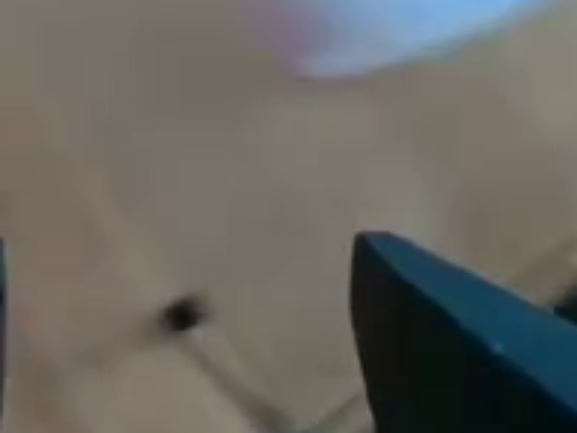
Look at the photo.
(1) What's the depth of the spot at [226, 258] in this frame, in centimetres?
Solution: Roughly 34.1 centimetres from the viewpoint.
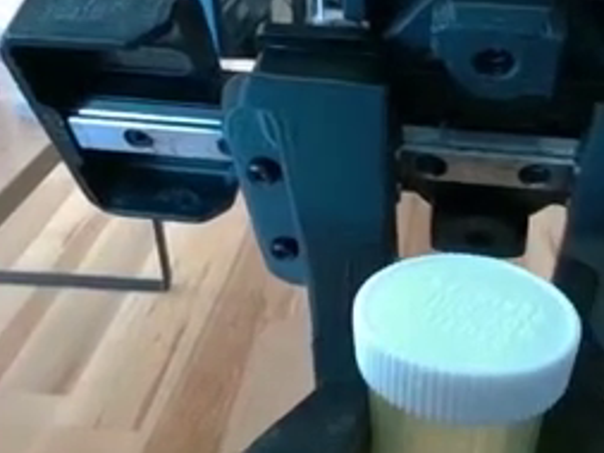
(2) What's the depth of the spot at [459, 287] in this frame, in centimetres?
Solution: Roughly 9.8 centimetres from the viewpoint.
